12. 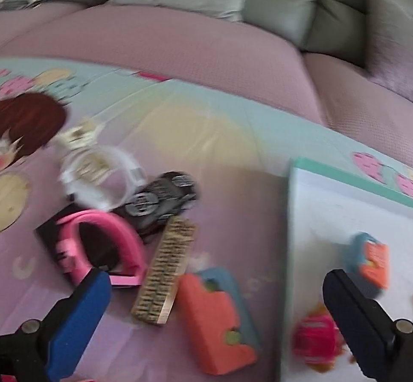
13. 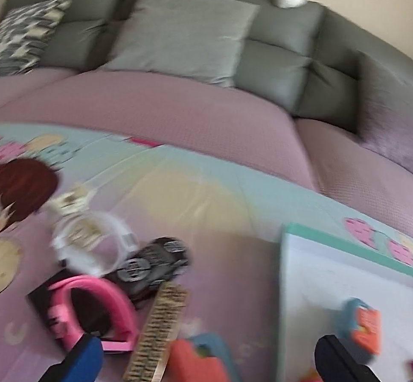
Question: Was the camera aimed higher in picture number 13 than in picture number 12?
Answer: Yes

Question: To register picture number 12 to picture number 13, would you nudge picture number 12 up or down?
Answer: Down

